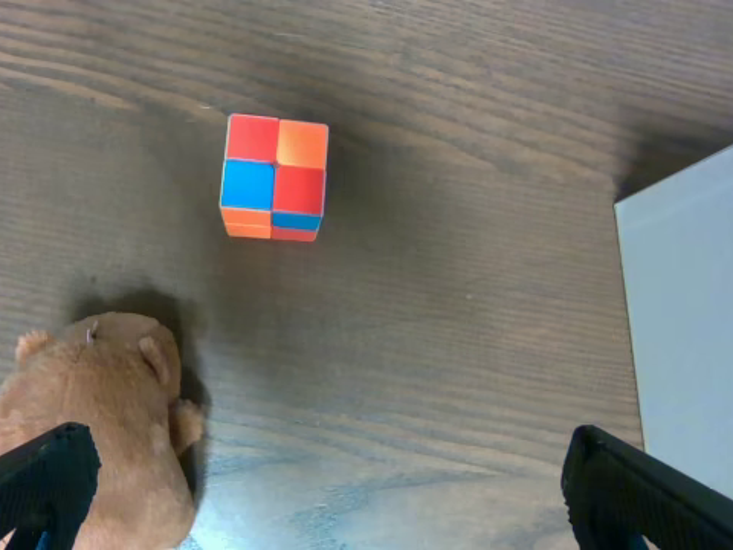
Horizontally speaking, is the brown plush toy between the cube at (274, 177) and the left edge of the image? Yes.
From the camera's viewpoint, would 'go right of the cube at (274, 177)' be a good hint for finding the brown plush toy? No.
